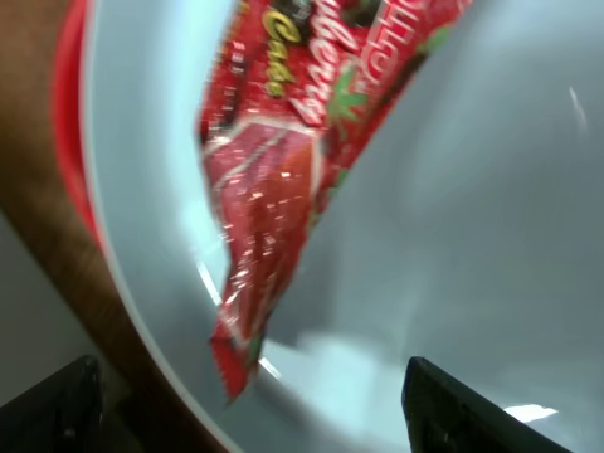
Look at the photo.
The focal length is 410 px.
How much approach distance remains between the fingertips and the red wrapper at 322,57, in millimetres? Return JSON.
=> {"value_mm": 29}
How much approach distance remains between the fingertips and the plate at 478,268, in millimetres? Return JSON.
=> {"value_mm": 13}
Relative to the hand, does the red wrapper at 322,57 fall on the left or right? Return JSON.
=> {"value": "right"}
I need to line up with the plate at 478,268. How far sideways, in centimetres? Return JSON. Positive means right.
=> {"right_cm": 5.4}
